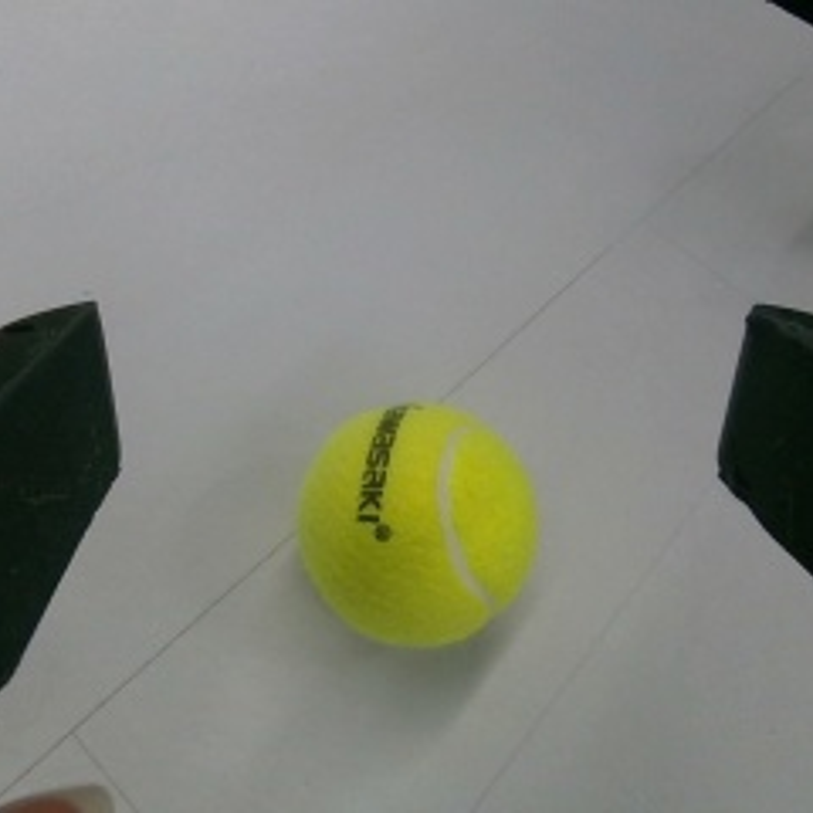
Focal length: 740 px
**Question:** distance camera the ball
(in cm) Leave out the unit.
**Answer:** 17.8

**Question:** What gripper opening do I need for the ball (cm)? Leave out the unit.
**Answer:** 6.2

